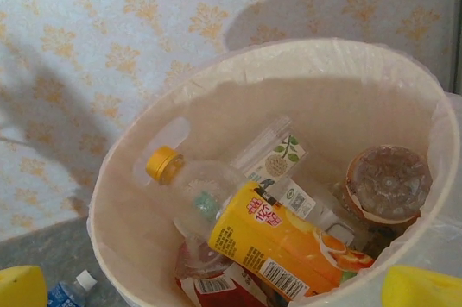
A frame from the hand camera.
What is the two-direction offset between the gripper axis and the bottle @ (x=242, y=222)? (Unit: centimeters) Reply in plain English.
It's 2.1 cm to the right and 7.8 cm down.

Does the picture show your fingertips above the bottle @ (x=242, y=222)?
No.

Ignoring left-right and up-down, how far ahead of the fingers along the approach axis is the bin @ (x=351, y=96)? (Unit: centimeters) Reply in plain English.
It's 23.8 cm.

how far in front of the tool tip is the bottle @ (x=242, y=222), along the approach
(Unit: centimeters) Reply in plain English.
I'd say 12.9 cm.

